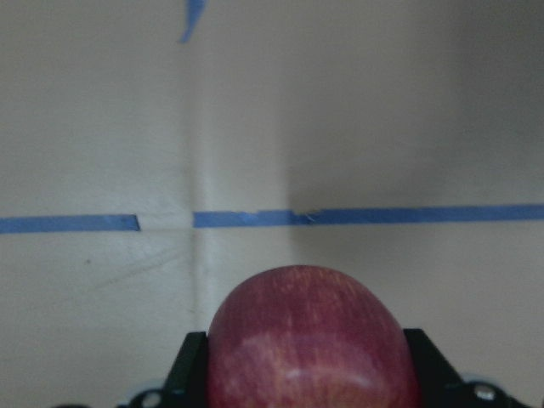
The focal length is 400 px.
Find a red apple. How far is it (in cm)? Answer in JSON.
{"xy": [303, 337], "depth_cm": 12.2}
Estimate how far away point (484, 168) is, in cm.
23.0
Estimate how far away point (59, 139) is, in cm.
22.7
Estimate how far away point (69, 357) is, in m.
0.26
